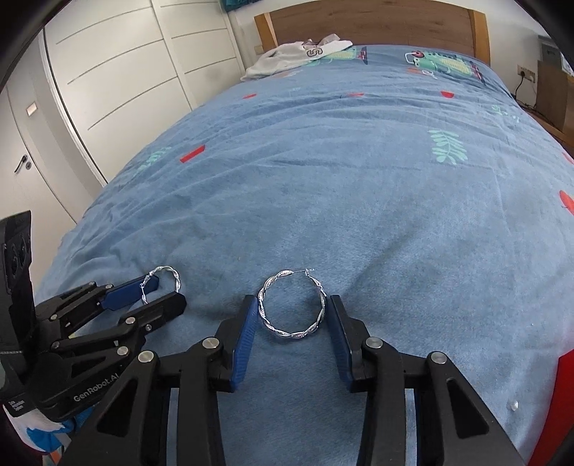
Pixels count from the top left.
Which of the two, pixel x=368, y=144 or pixel x=426, y=264, is further from the camera? Use a full sentence.
=> Between pixel x=368, y=144 and pixel x=426, y=264, the object deeper in the scene is pixel x=368, y=144.
Which of the two, the bedspread @ x=358, y=179 or pixel x=312, y=78, is further from the camera? Use a full sentence.
=> Between the bedspread @ x=358, y=179 and pixel x=312, y=78, the object deeper in the scene is pixel x=312, y=78.
Which of the two, pixel x=257, y=342 or pixel x=322, y=155, is further from the camera? Use a full sentence.
=> Between pixel x=257, y=342 and pixel x=322, y=155, the object deeper in the scene is pixel x=322, y=155.
Which of the two, pixel x=159, y=169 or pixel x=355, y=259, is further from the camera? Use a full sentence.
=> Between pixel x=159, y=169 and pixel x=355, y=259, the object deeper in the scene is pixel x=159, y=169.
Estimate, in the real 3D scene, the distance from the bedspread @ x=358, y=179 to pixel x=355, y=259. I need it in metres. Use a full sentence.
=> The Euclidean distance from the bedspread @ x=358, y=179 to pixel x=355, y=259 measures 0.080 metres.
